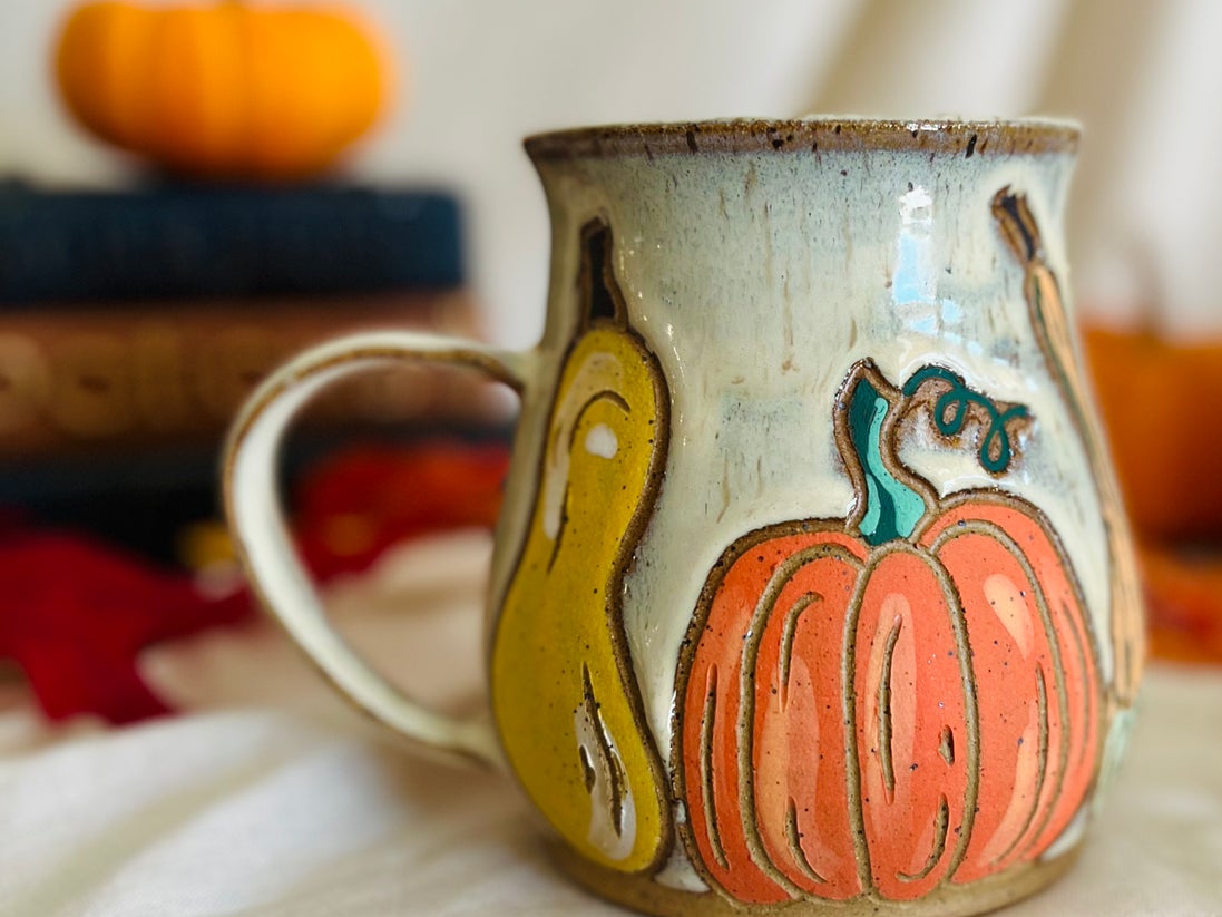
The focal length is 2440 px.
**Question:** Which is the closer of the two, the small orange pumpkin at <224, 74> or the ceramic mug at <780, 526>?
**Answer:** The ceramic mug.

